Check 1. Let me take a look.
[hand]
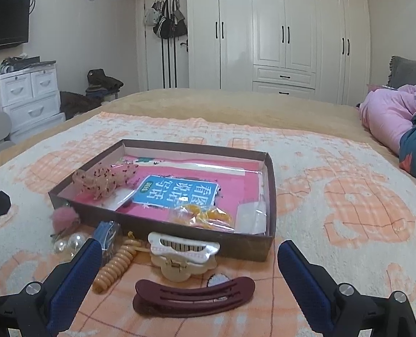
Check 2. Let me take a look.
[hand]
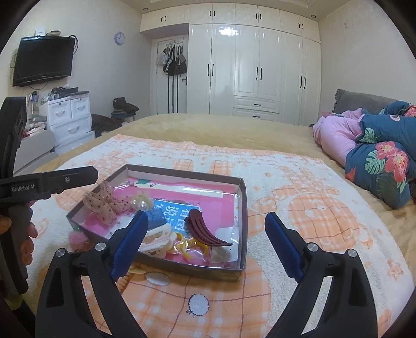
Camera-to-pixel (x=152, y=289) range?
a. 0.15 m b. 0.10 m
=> a
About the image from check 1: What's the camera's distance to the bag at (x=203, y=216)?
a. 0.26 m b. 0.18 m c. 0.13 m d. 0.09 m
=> a
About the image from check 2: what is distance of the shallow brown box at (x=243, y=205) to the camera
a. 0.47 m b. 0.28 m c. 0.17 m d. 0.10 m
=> b
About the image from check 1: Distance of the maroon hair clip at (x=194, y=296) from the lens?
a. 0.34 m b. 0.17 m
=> b
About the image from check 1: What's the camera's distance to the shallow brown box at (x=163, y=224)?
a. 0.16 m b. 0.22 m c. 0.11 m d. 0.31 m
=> b
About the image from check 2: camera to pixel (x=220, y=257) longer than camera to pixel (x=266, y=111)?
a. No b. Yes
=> a
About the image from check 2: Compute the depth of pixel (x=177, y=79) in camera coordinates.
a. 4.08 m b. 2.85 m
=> b
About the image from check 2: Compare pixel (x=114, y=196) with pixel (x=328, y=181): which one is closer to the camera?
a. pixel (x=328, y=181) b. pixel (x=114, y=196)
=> b
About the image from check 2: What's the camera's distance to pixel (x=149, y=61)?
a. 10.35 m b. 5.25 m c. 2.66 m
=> c
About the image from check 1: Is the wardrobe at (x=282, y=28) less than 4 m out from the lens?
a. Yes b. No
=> a
